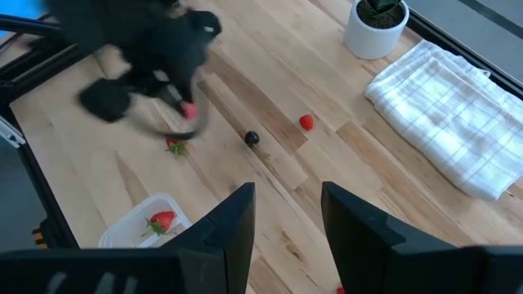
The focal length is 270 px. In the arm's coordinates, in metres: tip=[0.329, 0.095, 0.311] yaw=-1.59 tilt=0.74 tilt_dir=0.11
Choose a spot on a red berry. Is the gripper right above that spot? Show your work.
Red berry: pixel (176, 145)
Spot straight below the gripper: (297, 236)
Error right in the picture ≈ -0.206 m
Error up in the picture ≈ 0.150 m
Picture right, in the arm's axes = (cos(yaw), sin(yaw)) = (cos(-1.59), sin(-1.59)) = (-0.019, -1.000)
Picture up, in the arm's axes = (-sin(yaw), cos(yaw)) = (1.000, -0.019)
Move = error right × picture right + error up × picture up = -0.206 × (-0.019, -1.000) + 0.150 × (1.000, -0.019) = (0.154, 0.203) m
Target = tip + move = (0.329, 0.095) + (0.154, 0.203) = (0.483, 0.298) m
Distance to move = √(0.154² + 0.203²) = 0.255 m
Lined up (within 0.02 m)? 0.255 ≥ 0.02, so no
